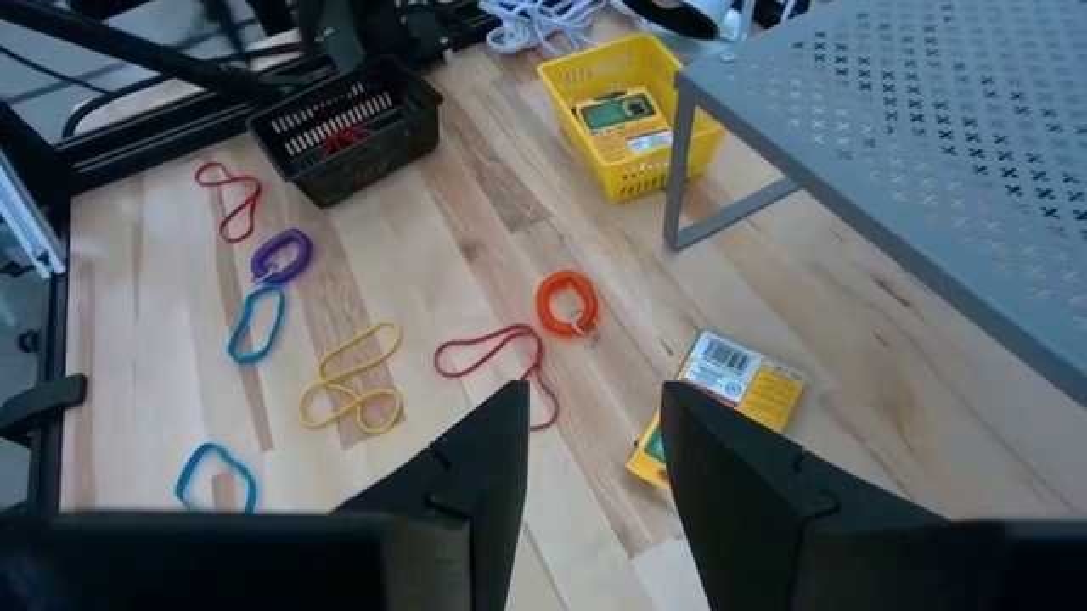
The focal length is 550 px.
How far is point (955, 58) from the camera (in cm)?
29.0
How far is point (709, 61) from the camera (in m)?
0.313
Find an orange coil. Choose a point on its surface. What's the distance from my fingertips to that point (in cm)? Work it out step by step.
Where the fingertips would meet: at (598, 402), depth ≈ 10.9 cm
Orange coil: at (564, 279), depth ≈ 42.6 cm
Forward = object depth - fingertip depth = 42.6 - 10.9 = 31.7 cm
Right of the fingertips ≈ 0.4 cm
Down from the fingertips ≈ -4.1 cm
Straight-line distance = √(forward² + right² + down²) = √(31.7² + 0.4² + (-4.1)²) = 32.0 cm
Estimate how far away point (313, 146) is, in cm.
54.7
